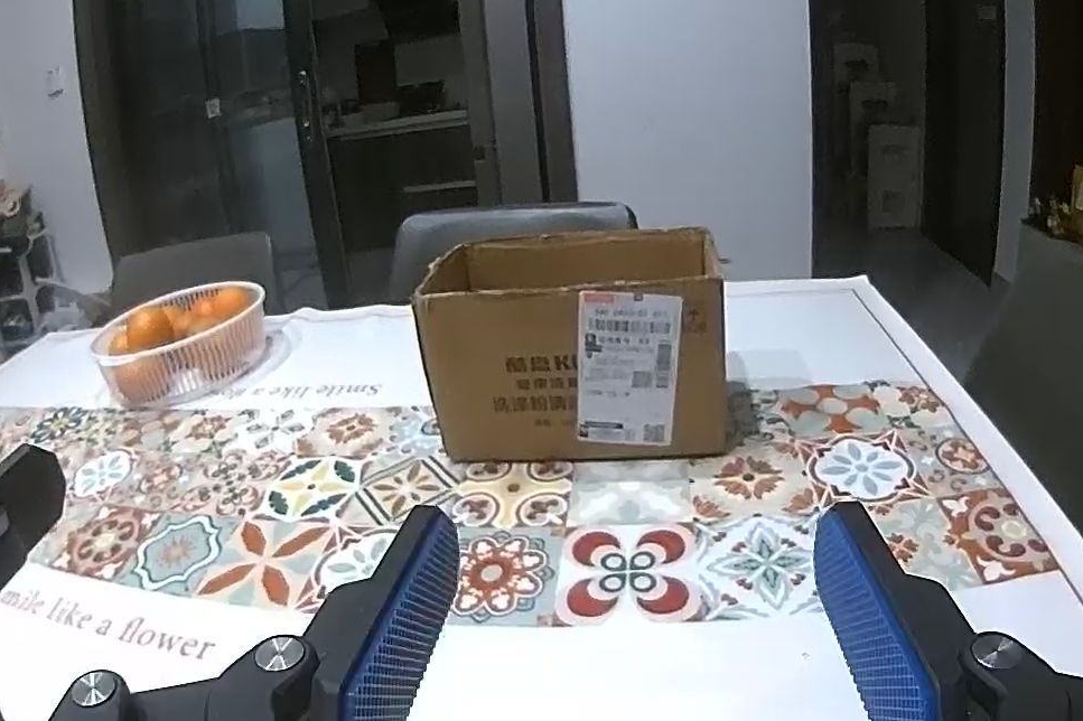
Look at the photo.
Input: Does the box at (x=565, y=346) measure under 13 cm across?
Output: No.
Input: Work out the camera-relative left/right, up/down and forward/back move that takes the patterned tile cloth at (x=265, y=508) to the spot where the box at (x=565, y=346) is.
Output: 25.4 cm to the right / 13.6 cm up / 0.6 cm forward.
